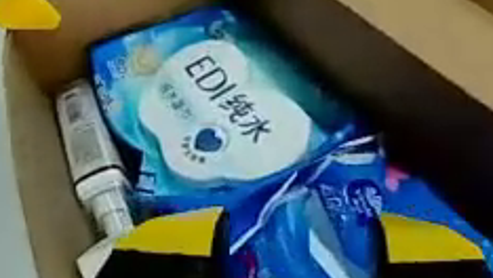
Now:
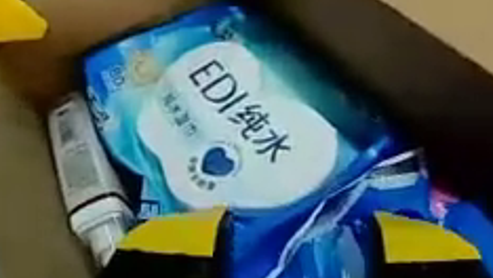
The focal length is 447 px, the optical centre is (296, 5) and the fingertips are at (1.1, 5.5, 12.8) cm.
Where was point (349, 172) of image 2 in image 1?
[319, 151]
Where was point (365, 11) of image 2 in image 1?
[344, 22]
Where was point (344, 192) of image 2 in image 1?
[313, 165]
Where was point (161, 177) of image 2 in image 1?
[158, 153]
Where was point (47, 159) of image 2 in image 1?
[55, 135]
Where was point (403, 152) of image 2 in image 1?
[365, 136]
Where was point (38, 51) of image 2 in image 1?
[50, 39]
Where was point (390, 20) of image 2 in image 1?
[365, 31]
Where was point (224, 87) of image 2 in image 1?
[215, 78]
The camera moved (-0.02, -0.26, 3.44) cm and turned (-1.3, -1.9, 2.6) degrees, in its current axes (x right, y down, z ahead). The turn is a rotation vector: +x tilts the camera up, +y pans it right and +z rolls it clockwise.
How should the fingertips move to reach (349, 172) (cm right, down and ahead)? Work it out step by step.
In image 1: (319, 151)
Lens distortion: too large to triangulate
Estimated depth ≈ 15.6 cm
Right of the camera ≈ 2.0 cm
Down from the camera ≈ 6.2 cm
From the fingertips = (right, down, depth) − fingertips = (2.0, 6.2, 15.6) − (1.1, 5.5, 12.8) = (0.9, 0.7, 2.8) cm
Between the fingers? no
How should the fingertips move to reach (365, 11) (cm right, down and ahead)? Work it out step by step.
In image 1: (344, 22)
Lens distortion: small
Corrected for the turn = (344, 22) rotated by (1.3, 1.9, -2.6) degrees = (360, 9)
Parallax in x = 360 − 365 = -5 px, too small to triangulate
Estimated depth ≈ 16.9 cm
Right of the camera = (x − centre x) × depth / focal length = (365 − 296) × 16.9 / 447 = 2.6 cm
Down from the camera = (y − centre y) × depth / focal length = (11 − 5) × 16.9 / 447 = 0.2 cm
From the fingertips = (right, down, depth) − fingertips = (2.6, 0.2, 16.9) − (1.1, 5.5, 12.8) = (1.5, -5.3, 4.1) cm
Between the fingers? no
